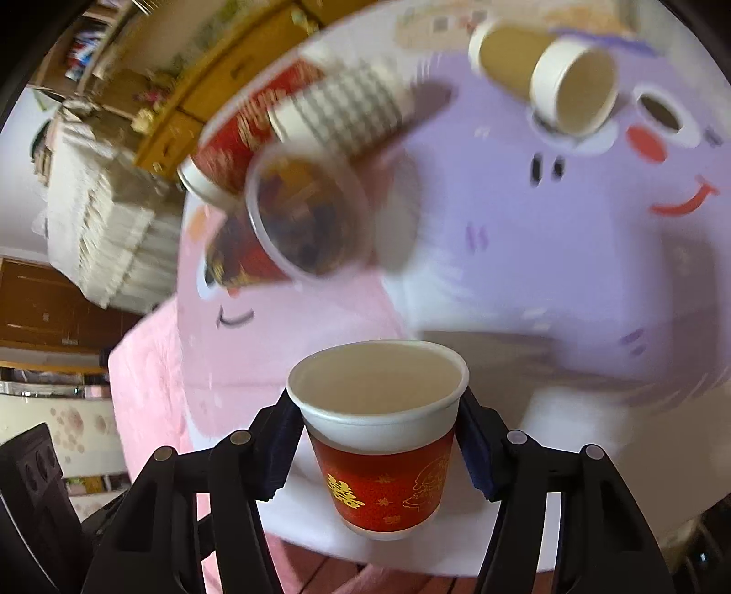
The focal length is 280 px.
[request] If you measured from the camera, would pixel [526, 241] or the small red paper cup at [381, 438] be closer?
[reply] the small red paper cup at [381, 438]
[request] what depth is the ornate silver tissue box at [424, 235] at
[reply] ornate silver tissue box not found
